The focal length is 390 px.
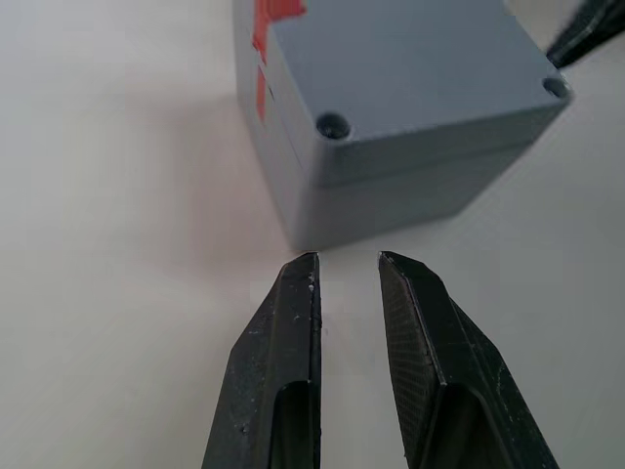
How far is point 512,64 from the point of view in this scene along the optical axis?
0.103 m

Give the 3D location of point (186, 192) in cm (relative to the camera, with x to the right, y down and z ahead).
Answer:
(-4.5, -1.4, 13.5)

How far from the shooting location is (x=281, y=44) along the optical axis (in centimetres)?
9.2

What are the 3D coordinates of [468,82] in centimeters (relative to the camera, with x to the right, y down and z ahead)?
(3.9, -3.8, 9.7)

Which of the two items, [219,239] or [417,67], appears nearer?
[417,67]

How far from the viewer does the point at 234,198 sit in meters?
0.136

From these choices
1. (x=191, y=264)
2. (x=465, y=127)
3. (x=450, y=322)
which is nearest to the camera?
(x=450, y=322)

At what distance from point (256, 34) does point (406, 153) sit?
0.055 metres

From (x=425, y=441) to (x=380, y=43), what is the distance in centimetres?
9.0

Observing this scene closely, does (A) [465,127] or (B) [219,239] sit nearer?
(A) [465,127]

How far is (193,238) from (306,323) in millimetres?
74

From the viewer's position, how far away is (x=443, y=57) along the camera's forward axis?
0.101 meters

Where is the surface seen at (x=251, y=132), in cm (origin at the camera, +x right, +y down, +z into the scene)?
(-2.3, -3.8, 14.4)

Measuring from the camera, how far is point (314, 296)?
0.074m

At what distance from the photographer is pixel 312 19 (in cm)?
9.8

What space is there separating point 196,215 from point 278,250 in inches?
1.21

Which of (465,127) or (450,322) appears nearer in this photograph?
(450,322)

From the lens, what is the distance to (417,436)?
0.211 ft

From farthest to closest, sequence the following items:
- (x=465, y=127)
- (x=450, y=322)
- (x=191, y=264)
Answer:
(x=191, y=264)
(x=465, y=127)
(x=450, y=322)

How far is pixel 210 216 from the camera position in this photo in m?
0.132

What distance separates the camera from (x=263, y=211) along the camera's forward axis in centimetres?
13.6

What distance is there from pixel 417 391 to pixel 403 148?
54 millimetres

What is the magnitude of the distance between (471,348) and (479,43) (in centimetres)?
8.6
